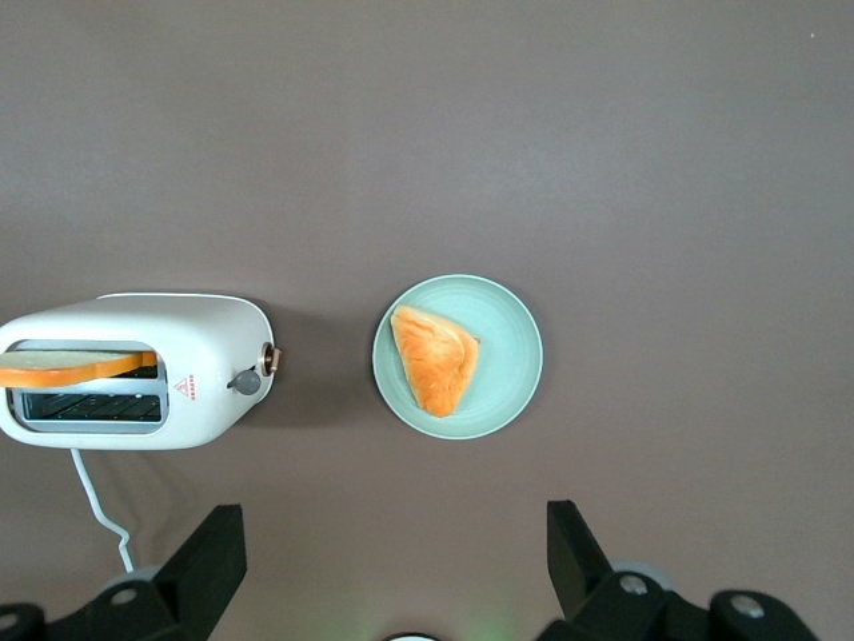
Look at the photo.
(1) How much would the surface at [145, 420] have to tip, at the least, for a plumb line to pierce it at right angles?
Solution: 34 degrees
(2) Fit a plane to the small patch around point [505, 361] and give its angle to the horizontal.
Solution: 4 degrees
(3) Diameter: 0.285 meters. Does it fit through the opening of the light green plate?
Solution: No
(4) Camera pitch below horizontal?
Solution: 81 degrees
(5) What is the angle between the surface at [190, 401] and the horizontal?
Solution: 2 degrees
